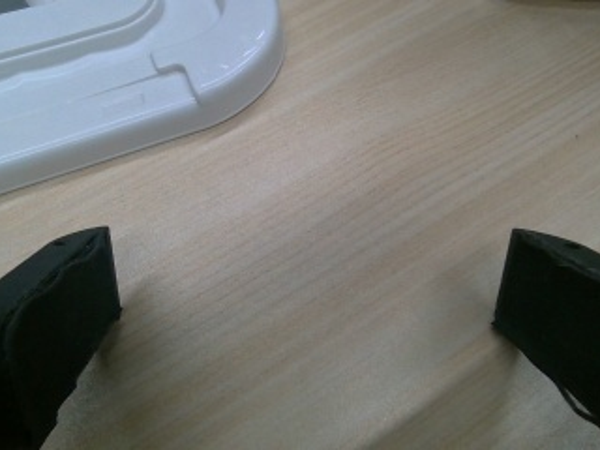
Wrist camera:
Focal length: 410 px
Comparing how far the white lid at <60, 85> and the spot at <456, 36> are from the camera, the farther is the spot at <456, 36>.
The spot at <272, 190> sits eleven centimetres from the camera.
The vector from the white lid at <60, 85> to the spot at <509, 387> has a length of fourteen centimetres.
Of the pair the spot at <509, 387> and the spot at <55, 248>, the one farther out is the spot at <509, 387>.
A string stretched from the spot at <447, 156> to the spot at <272, 190> would measure five centimetres.
The spot at <447, 156> sits twelve centimetres from the camera.
The depth of the spot at <434, 282> is ten centimetres.
Relative to the camera, the spot at <486, 372> sits at a depth of nine centimetres.
